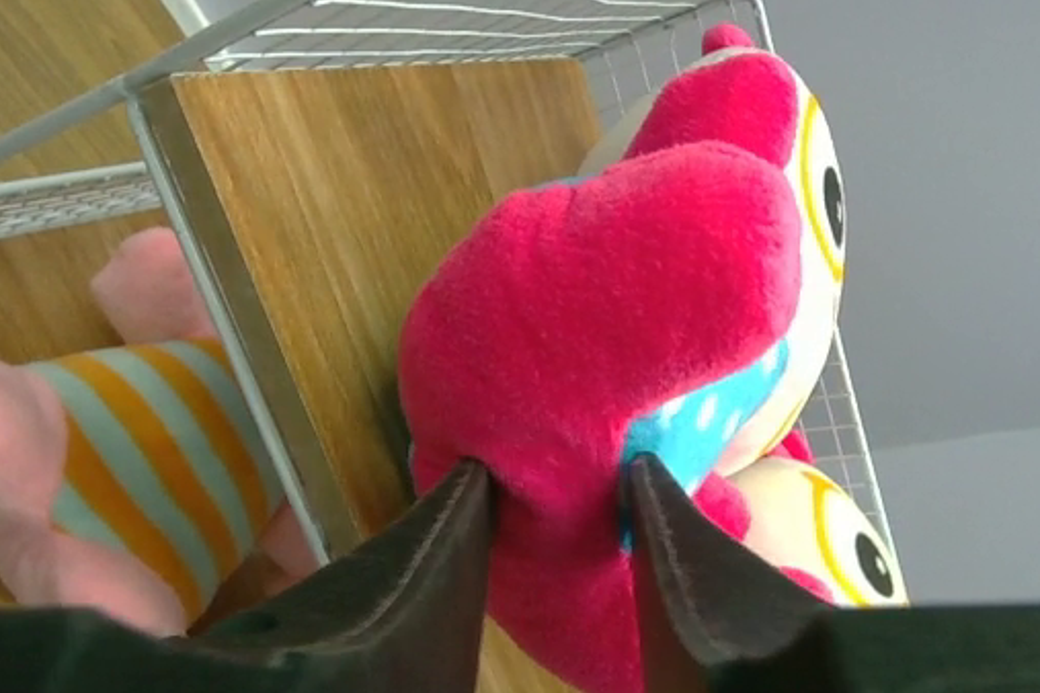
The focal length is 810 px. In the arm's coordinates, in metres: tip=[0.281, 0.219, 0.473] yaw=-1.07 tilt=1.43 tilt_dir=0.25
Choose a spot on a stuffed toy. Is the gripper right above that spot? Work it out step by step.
Stuffed toy: pixel (109, 474)
Spot straight below the gripper: (91, 546)
Gap right in the image ≈ 0.001 m
Gap up in the image ≈ 0.020 m
Image right, in the arm's axes = (cos(yaw), sin(yaw)) = (cos(-1.07), sin(-1.07)) = (0.480, -0.877)
Image up, in the arm's axes = (-sin(yaw), cos(yaw)) = (0.877, 0.480)
Move = gap right · image right + gap up · image up = 0.001 · (0.480, -0.877) + 0.020 · (0.877, 0.480) = (0.018, 0.009) m
New position = tip + move = (0.281, 0.219) + (0.018, 0.009) = (0.299, 0.228) m
Distance to move = √(0.018² + 0.009²) = 0.02012 m
Lined up (within 0.02 m)? 0.02012 ≥ 0.02, so no
